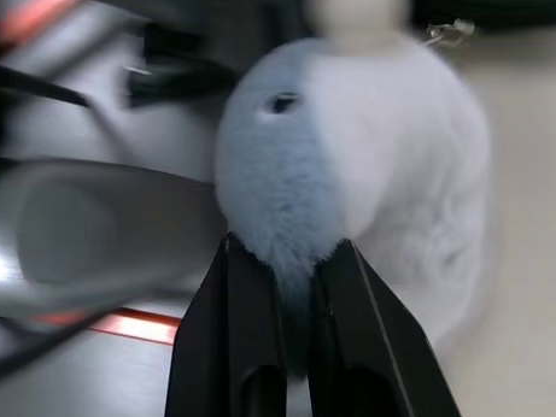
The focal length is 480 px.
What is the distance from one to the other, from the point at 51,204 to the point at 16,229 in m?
0.021

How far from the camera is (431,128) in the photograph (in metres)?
0.105

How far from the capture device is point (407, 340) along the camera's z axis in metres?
0.069

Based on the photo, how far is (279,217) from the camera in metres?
0.078

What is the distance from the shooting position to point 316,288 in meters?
0.075

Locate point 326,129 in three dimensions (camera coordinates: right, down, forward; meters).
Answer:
(0.008, -0.014, 0.083)

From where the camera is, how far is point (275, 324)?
0.230ft

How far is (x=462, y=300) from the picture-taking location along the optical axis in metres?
0.114

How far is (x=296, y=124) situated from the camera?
83 mm

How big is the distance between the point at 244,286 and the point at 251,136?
26 millimetres

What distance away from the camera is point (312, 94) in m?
0.085

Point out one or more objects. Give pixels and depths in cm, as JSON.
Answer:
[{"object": "fluffy toy", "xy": [361, 142], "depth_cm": 9.2}]

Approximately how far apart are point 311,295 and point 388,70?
0.052 meters

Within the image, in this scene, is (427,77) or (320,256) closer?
(320,256)

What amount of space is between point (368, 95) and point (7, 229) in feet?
0.632

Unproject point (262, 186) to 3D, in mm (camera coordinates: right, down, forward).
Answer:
(-3, -4, 80)

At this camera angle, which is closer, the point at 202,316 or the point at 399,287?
the point at 202,316

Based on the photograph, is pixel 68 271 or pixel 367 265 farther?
pixel 68 271
